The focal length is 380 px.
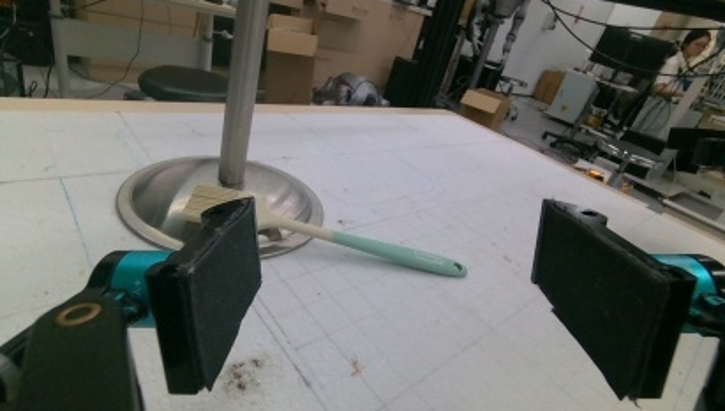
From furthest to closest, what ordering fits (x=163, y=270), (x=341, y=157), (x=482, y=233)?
(x=341, y=157) → (x=482, y=233) → (x=163, y=270)

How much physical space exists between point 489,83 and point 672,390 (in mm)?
4174

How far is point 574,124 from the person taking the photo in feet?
13.609

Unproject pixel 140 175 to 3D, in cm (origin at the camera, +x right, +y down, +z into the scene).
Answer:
(-17.0, -2.3, 29.0)

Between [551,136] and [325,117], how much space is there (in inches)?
149.37

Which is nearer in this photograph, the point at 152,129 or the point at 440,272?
the point at 440,272

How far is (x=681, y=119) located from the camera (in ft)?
10.063

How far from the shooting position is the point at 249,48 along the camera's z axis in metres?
0.239

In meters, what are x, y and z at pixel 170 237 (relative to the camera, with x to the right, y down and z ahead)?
(-0.120, 0.020, 0.238)

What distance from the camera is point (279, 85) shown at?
90.98 inches

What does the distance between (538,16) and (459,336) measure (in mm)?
5252

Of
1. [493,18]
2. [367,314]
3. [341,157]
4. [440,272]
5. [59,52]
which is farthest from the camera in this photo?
[493,18]

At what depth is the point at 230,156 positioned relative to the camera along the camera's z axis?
272mm

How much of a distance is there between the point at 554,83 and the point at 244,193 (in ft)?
18.330

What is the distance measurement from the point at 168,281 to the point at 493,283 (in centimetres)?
27.0

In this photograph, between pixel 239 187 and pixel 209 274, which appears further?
pixel 239 187

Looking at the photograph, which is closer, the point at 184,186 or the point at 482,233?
the point at 184,186

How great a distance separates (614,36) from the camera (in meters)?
3.231

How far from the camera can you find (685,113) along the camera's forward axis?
120.34 inches

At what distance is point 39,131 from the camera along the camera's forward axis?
1.036 ft

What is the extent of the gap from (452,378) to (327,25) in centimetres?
284.1

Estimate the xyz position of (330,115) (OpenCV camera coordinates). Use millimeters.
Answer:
(-47, -132, 563)

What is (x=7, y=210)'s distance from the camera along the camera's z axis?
0.229m
